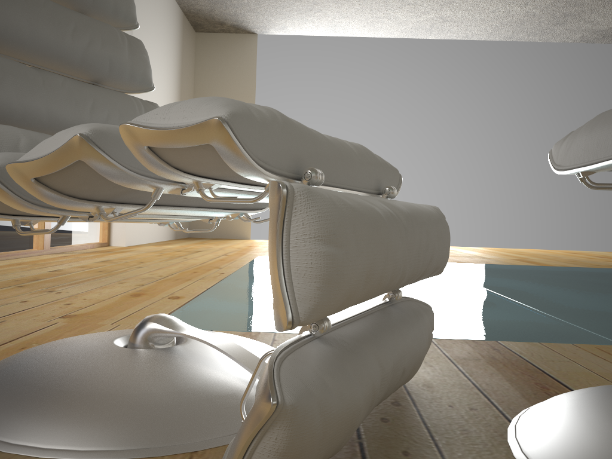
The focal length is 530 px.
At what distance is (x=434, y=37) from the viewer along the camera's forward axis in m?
6.24

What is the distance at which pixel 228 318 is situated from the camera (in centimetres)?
139

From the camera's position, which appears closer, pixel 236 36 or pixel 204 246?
pixel 204 246

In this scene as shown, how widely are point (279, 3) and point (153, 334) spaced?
5.14 meters

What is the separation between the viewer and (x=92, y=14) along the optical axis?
1.15 metres

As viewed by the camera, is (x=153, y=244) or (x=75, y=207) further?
(x=153, y=244)

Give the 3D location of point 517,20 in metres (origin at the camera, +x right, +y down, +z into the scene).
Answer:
(2.24, -2.05, 5.61)

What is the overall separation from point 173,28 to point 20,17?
15.8 ft

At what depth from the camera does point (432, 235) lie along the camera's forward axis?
2.39 feet

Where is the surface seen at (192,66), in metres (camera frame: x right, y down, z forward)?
(-1.33, -1.72, 6.20)

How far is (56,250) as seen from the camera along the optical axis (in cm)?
334

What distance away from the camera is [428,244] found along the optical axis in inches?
27.9

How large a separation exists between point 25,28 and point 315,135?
1.97 feet

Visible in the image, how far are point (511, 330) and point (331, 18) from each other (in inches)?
197

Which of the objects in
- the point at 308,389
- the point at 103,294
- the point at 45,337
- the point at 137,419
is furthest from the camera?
the point at 103,294

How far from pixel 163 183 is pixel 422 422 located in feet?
1.52

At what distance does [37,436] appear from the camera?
0.60 metres

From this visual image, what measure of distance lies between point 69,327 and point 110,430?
70cm

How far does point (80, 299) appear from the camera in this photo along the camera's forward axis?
1624mm

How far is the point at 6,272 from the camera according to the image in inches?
88.5

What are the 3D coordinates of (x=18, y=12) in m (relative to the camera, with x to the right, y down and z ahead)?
(-0.48, -0.34, 0.89)

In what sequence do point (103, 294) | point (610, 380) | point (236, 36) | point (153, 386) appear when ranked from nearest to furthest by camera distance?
1. point (153, 386)
2. point (610, 380)
3. point (103, 294)
4. point (236, 36)
